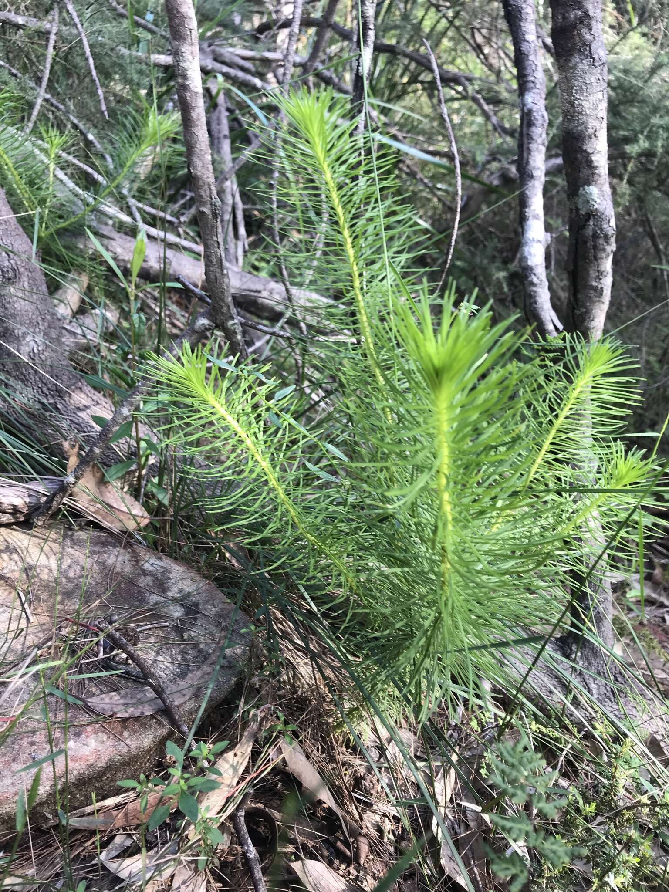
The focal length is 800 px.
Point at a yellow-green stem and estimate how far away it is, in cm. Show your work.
Position in the image: (353, 277)
Opposite edges: (323, 156), (389, 420)
Size in the image = √((389 − 323)² + (420 − 156)²) = 272 px
Physical size ≈ 23.7 cm
Depth = focal length × physical size / size in the image = 800 × 23.7 / 272 = 69.7 cm
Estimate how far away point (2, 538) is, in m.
0.812
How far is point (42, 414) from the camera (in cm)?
91.4
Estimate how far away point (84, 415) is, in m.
0.936
